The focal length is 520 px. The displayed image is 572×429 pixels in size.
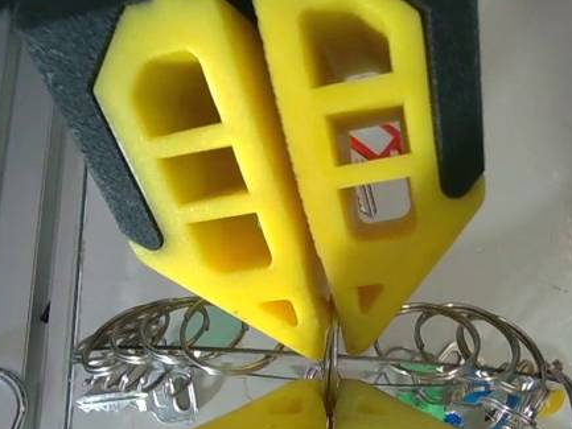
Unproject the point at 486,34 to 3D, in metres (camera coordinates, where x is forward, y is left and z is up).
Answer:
(0.287, -0.114, 0.102)

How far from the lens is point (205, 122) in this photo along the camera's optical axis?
0.087m

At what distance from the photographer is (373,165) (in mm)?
72

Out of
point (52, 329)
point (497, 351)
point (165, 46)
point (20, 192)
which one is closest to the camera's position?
point (165, 46)

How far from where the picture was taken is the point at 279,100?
0.070m

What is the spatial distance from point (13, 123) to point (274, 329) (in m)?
0.253

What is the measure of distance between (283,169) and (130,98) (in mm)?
23

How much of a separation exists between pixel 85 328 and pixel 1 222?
71 millimetres

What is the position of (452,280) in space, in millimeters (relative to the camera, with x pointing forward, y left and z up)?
(241, -79, -31)

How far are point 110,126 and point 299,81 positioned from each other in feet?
0.091

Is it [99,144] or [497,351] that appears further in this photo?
[497,351]

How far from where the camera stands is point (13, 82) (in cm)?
29.3

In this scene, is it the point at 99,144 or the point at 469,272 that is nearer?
the point at 99,144

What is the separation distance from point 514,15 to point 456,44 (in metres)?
0.269

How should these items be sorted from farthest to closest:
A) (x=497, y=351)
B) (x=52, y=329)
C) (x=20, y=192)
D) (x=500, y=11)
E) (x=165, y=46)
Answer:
(x=500, y=11) → (x=20, y=192) → (x=52, y=329) → (x=497, y=351) → (x=165, y=46)

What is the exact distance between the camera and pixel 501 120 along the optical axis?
10.56 inches

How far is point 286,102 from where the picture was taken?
0.069 m

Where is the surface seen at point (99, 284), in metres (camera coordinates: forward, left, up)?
(0.252, 0.088, -0.033)

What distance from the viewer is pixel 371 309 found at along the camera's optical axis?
0.083m

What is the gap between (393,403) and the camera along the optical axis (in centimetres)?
7.9

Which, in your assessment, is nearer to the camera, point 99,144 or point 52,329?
point 99,144

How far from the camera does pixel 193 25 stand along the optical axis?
0.067m

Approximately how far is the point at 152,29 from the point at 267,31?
1.5 centimetres
